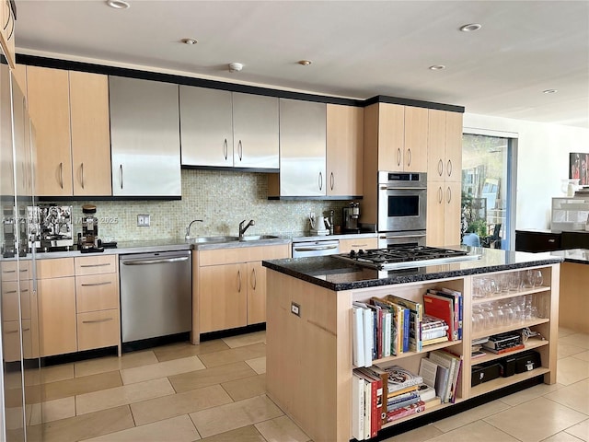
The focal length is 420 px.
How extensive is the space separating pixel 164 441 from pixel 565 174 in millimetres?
7910

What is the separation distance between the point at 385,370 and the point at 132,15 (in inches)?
114

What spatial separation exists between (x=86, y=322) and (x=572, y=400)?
3719 millimetres

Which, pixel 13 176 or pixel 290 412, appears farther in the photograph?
pixel 290 412

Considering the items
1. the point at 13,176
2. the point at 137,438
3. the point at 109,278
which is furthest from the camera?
the point at 109,278

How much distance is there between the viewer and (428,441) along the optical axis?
239cm

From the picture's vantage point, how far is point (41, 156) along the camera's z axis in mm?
3510

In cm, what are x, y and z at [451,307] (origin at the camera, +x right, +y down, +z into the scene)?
(96, 53, 258)

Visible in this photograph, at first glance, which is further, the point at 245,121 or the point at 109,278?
the point at 245,121

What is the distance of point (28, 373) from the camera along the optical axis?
74.8 inches

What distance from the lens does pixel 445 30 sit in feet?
10.5

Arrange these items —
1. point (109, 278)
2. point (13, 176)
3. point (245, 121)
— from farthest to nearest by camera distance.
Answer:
point (245, 121)
point (109, 278)
point (13, 176)

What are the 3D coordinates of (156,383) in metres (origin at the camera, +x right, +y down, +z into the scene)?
(-1.03, 1.21, 3.14)

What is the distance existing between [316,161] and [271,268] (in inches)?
94.0

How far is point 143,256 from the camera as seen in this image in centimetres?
373

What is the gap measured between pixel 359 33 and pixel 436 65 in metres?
1.22

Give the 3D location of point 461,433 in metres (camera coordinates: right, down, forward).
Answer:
(0.98, 1.24, 2.47)

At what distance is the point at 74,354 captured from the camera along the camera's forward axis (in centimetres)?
355

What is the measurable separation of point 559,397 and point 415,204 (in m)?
2.73

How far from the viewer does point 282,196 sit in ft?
15.4

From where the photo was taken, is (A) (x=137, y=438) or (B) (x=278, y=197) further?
(B) (x=278, y=197)

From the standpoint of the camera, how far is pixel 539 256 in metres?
3.17

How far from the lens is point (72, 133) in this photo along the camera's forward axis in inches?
143
